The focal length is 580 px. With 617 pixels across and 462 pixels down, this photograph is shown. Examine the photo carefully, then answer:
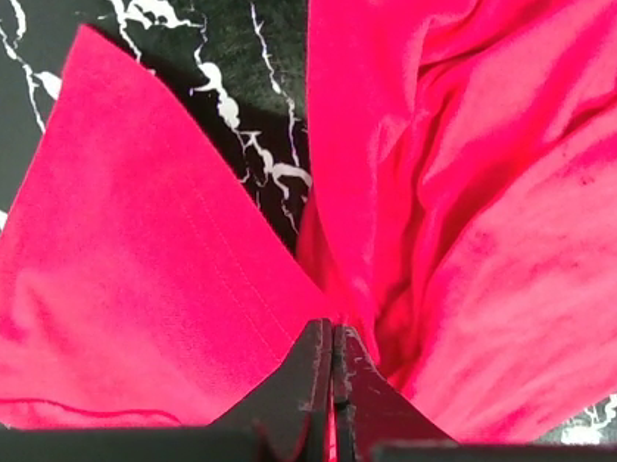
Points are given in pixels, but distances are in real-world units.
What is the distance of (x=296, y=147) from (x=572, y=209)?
11.9cm

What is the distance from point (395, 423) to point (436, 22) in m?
0.171

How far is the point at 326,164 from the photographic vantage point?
0.223 m

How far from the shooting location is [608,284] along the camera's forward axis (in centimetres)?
24.3

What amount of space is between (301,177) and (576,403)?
169 mm

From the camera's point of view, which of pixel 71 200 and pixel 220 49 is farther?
pixel 71 200

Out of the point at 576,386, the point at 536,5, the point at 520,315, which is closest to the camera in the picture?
the point at 536,5

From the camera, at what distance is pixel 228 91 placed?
0.248 metres

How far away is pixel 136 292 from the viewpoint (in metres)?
0.265

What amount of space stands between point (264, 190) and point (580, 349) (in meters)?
0.162

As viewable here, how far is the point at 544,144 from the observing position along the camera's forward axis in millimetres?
223

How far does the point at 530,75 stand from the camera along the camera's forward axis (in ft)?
0.705

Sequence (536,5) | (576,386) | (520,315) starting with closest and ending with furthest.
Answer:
(536,5)
(520,315)
(576,386)

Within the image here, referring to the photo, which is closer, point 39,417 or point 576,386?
point 576,386

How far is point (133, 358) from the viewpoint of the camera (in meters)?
0.273

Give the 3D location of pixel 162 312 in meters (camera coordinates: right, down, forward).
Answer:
(-0.066, 0.037, 0.264)

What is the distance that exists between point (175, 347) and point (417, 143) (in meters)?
0.142

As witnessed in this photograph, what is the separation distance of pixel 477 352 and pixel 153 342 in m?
0.146

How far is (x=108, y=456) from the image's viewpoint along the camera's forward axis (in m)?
0.033

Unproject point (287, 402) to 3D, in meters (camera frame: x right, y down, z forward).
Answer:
(-0.003, 0.027, 0.090)

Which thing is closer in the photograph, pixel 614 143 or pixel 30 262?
pixel 614 143

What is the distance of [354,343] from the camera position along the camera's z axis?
0.405 feet

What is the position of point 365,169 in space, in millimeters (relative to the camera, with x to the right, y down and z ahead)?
(22, -23, 218)
